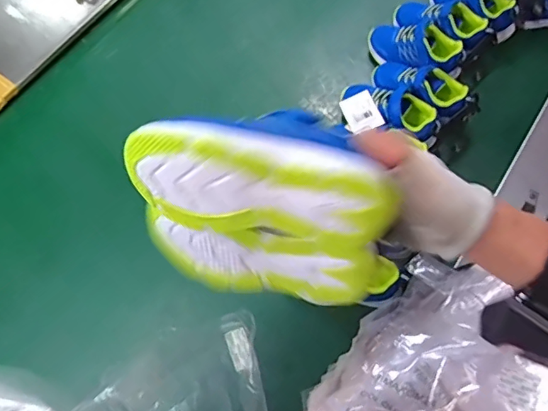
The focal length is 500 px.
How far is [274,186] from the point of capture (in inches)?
11.35

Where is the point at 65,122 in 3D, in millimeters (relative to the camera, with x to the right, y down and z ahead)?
(-346, -140, 847)

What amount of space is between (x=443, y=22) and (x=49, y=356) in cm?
79.2

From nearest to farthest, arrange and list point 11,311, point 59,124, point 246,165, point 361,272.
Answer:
point 246,165 < point 361,272 < point 11,311 < point 59,124

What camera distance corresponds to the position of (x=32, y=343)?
0.72m

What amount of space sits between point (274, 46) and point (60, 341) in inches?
23.08

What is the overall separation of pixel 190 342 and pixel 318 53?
1.785 ft

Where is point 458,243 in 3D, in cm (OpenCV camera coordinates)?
(13.4, 2.7, 35.9)

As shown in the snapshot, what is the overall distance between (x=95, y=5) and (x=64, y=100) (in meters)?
0.21

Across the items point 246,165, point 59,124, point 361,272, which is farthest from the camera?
point 59,124

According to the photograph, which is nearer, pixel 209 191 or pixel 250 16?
pixel 209 191

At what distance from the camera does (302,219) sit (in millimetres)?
307

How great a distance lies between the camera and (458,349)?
53.3 centimetres

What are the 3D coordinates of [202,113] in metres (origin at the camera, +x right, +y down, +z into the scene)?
(-0.118, -0.154, 0.834)

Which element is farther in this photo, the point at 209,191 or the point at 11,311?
the point at 11,311

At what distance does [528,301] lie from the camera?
0.35m

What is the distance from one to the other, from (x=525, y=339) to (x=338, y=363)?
0.700 ft

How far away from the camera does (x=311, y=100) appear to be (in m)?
0.85

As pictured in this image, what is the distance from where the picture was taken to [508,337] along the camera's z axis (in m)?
0.35

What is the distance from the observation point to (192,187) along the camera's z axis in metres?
0.30

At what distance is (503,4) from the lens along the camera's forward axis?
841mm

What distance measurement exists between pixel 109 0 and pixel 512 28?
750 mm

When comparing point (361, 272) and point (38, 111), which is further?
point (38, 111)
